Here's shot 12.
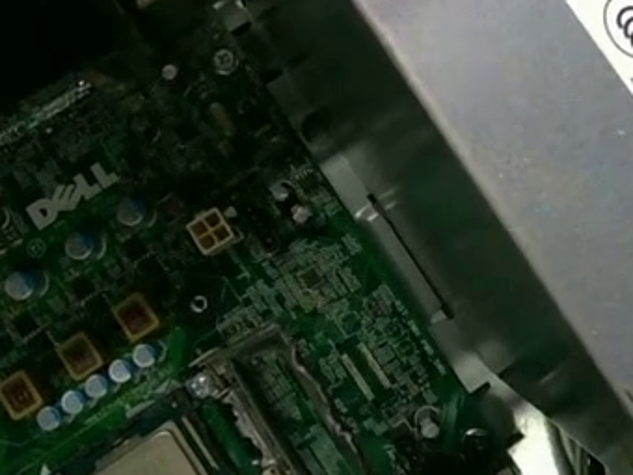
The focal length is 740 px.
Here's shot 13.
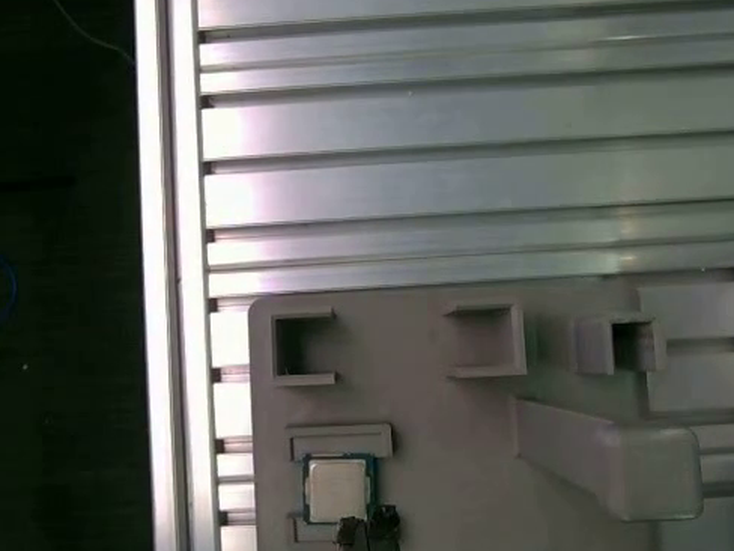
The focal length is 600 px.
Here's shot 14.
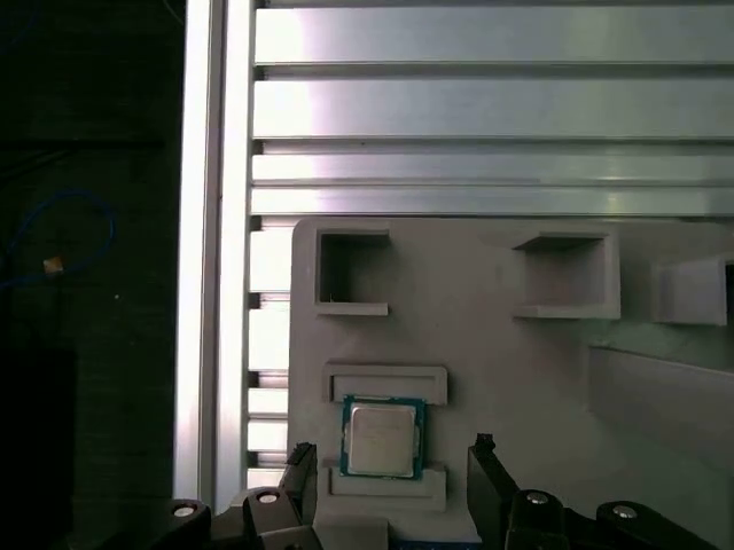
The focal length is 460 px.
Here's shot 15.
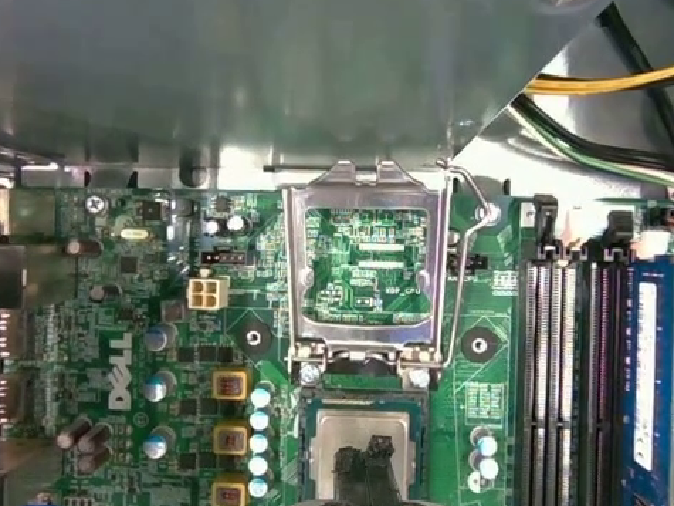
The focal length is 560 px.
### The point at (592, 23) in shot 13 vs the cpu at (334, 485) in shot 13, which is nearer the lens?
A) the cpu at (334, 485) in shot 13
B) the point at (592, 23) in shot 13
A

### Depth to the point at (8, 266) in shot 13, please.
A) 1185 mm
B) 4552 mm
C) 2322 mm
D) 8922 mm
A

